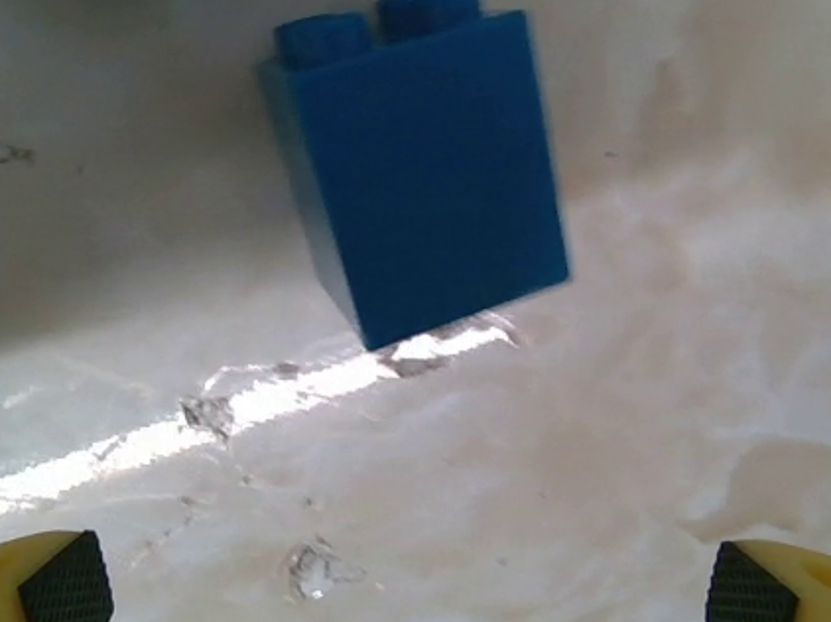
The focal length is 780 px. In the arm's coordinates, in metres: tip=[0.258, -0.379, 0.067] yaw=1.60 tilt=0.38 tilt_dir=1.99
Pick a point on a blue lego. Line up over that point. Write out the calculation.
Blue lego: pixel (412, 128)
Where the gripper would land: (310, 398)
Offset right in the picture: about 0.008 m
Offset up in the picture: about 0.052 m
Picture right, in the arm's axes = (cos(yaw), sin(yaw)) = (cos(1.60), sin(1.60)) = (-0.029, 1.000)
Picture up, in the arm's axes = (-sin(yaw), cos(yaw)) = (-1.000, -0.029)
Move = offset right * picture right + offset up * picture up = 0.008 * (-0.029, 1.000) + 0.052 * (-1.000, -0.029) = (-0.052, 0.006) m
Target = tip + move = (0.258, -0.379) + (-0.052, 0.006) = (0.206, -0.373) m
Distance to move = sqrt((-0.052)^2 + 0.006^2) = 0.052 m
Already lined up (within 0.02 m)? 0.052 >= 0.02, so no
